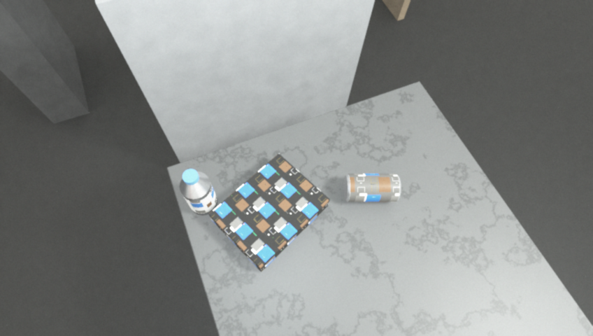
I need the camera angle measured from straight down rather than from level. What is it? roughly 26 deg
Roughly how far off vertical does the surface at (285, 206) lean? roughly 90 deg
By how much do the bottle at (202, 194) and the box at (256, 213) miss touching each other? roughly 0.015 m
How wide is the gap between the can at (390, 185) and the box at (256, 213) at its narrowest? roughly 0.040 m
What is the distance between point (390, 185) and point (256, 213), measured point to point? roughly 0.306 m
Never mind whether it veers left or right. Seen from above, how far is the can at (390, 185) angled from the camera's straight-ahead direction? roughly 84 deg
